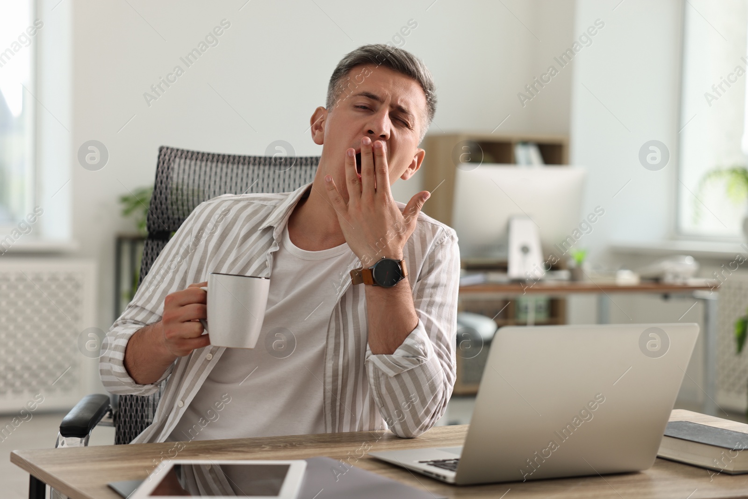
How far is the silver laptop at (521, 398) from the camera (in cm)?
83.1
